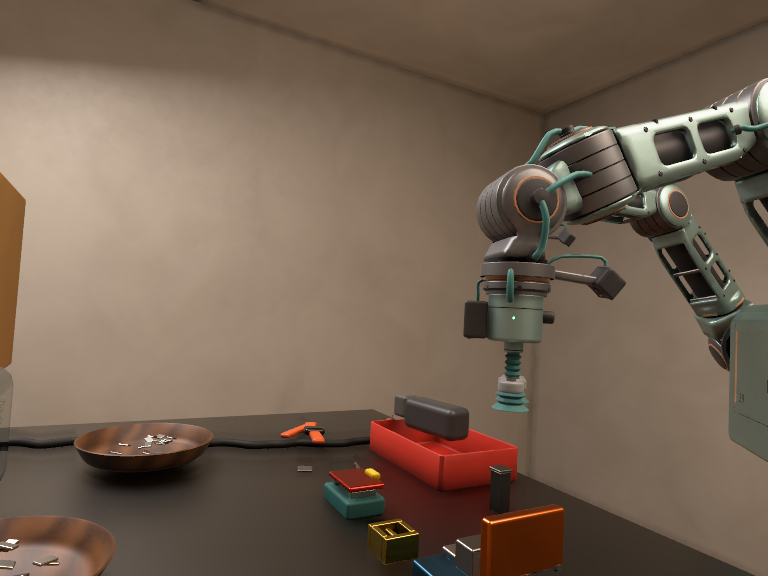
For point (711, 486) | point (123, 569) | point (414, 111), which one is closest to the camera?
point (123, 569)

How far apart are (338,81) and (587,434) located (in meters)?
2.551

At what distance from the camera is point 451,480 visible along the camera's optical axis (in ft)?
2.688

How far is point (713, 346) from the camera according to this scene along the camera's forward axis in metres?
1.105

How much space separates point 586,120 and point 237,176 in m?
2.223

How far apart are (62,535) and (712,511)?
2798 millimetres

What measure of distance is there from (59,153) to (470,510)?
2288mm

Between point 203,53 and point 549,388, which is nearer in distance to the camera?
point 203,53

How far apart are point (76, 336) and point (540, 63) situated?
277.6 centimetres

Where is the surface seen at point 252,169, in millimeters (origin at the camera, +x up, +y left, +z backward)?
(608, 675, -2570)

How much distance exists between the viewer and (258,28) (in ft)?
8.516

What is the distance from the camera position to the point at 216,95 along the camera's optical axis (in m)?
2.491

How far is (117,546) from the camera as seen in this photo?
0.580 meters

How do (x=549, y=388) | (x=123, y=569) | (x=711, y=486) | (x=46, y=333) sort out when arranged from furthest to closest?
(x=549, y=388), (x=711, y=486), (x=46, y=333), (x=123, y=569)

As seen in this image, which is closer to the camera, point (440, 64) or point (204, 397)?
point (204, 397)

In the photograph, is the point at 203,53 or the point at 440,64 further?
the point at 440,64

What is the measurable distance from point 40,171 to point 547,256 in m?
2.912

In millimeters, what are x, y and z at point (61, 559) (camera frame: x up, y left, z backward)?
(-281, 334, -519)

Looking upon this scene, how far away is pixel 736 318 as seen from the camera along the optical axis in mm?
994

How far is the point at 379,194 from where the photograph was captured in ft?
9.579

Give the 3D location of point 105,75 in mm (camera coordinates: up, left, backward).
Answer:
(959, 1257, -2261)

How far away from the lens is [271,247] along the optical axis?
2612 mm

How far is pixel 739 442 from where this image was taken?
0.941 m
